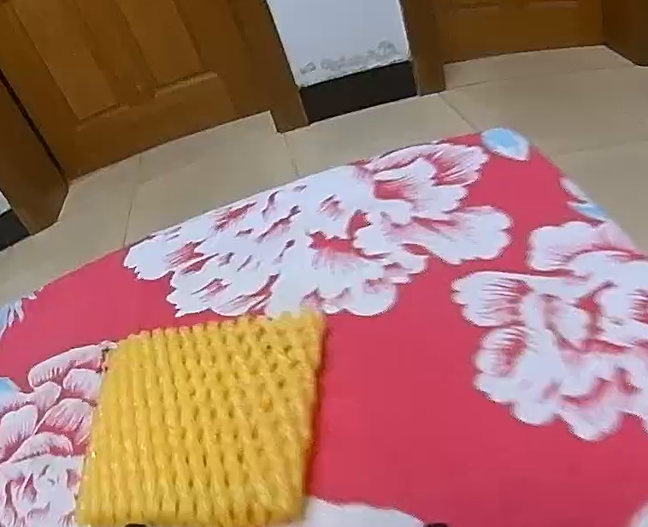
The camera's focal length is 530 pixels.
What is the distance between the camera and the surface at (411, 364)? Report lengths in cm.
17.3 cm from the camera.
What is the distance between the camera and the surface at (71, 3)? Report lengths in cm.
140.9 cm from the camera.
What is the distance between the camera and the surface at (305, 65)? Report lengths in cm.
149.4 cm from the camera.
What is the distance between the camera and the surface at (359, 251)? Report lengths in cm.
22.4 cm from the camera.
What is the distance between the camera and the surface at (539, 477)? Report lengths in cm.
13.2 cm from the camera.
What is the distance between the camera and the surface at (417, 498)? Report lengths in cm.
13.6 cm from the camera.
